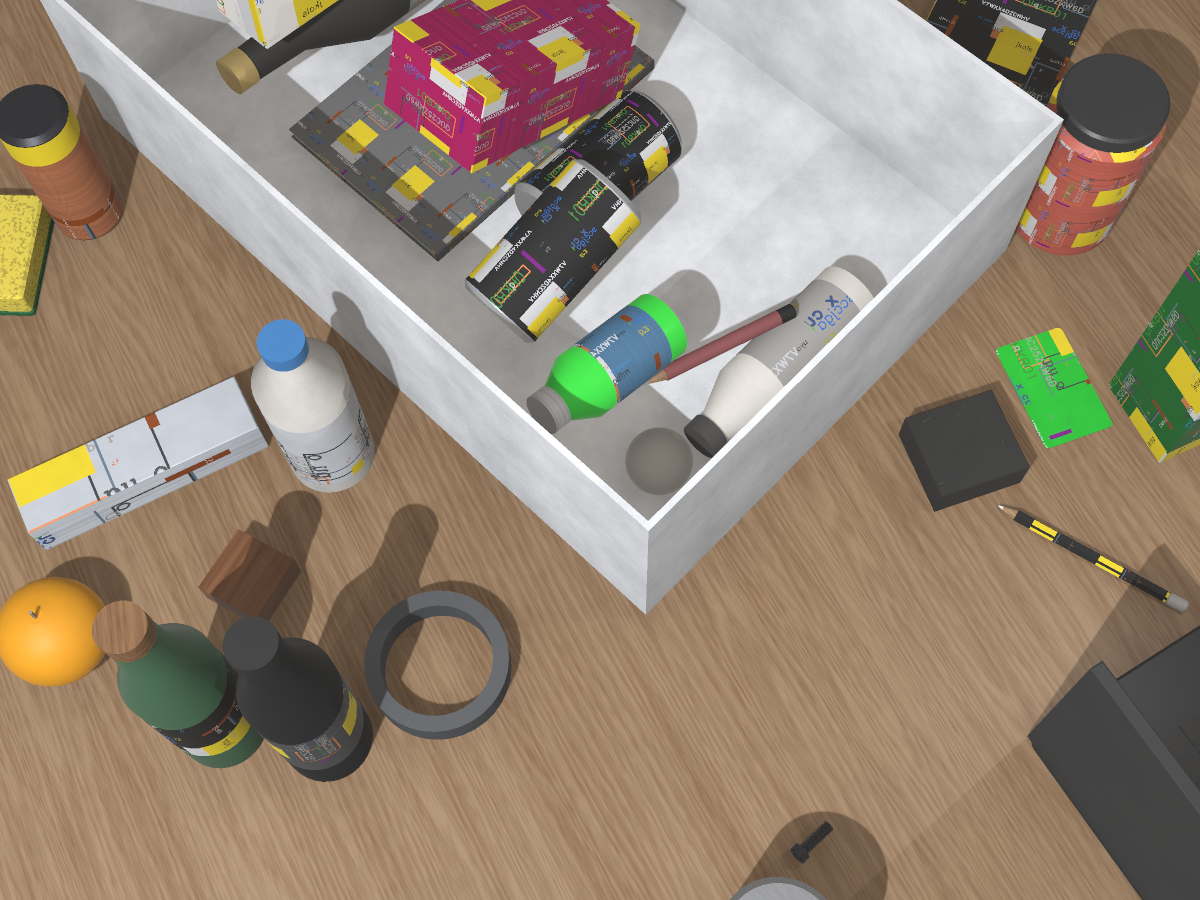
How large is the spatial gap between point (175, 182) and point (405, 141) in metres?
0.18

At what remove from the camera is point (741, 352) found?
1092 millimetres

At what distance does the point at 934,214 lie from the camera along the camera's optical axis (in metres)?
1.18

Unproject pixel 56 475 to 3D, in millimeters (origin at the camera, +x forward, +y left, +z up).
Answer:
(1073, 380, -18)

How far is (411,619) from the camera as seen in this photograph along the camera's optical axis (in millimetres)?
1054

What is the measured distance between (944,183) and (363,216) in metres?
0.45

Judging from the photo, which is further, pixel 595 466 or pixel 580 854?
pixel 595 466

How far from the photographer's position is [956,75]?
105.8cm

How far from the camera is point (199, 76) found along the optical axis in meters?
1.24

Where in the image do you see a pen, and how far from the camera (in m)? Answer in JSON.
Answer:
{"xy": [725, 343], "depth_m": 1.075}

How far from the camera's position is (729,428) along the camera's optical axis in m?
1.08

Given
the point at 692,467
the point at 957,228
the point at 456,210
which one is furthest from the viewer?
the point at 456,210

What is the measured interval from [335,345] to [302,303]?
4.5cm

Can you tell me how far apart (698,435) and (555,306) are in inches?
5.30

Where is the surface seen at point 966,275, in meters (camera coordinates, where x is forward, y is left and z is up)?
(1.120, -0.267, 0.127)

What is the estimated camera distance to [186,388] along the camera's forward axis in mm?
1138

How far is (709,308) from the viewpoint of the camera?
3.784 ft
